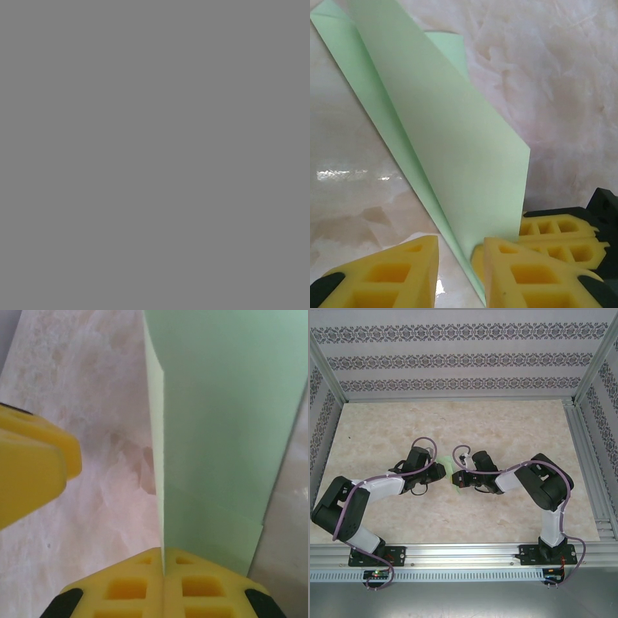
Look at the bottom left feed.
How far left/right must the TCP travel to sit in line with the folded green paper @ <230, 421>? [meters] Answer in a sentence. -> The left/right gap between the gripper fingers and the folded green paper @ <230, 421> measures 0.025 m right.
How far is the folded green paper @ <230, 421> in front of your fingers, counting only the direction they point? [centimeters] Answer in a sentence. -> In the pointing direction, the distance still to close between the jaws and the folded green paper @ <230, 421> is 2.9 cm.
